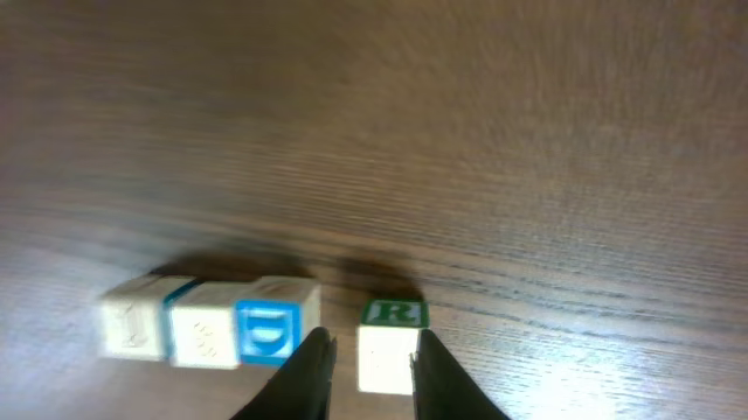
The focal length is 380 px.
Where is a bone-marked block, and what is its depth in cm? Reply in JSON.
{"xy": [395, 319], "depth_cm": 16.3}
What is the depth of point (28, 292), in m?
0.210
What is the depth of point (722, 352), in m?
0.171
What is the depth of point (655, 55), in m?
0.155
